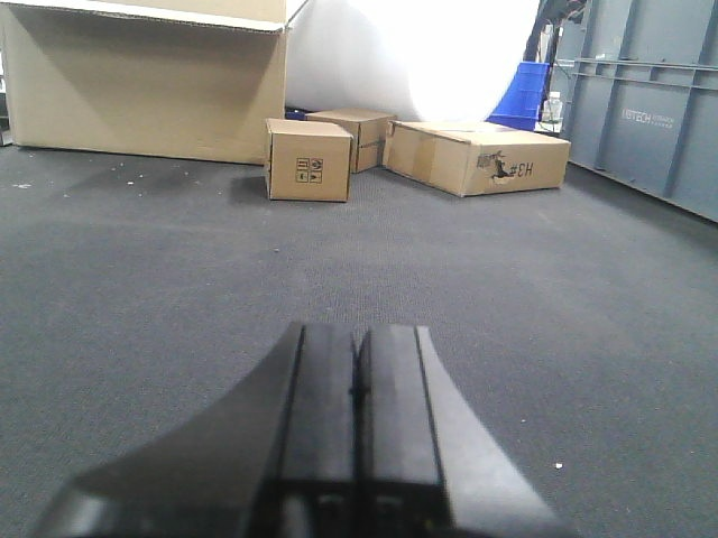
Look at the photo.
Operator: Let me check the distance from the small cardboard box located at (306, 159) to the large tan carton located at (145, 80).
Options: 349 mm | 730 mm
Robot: 349 mm
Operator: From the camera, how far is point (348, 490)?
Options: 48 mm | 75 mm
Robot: 75 mm
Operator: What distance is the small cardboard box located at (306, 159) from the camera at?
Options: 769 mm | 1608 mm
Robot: 769 mm
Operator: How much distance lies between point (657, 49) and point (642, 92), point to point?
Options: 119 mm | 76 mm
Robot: 76 mm
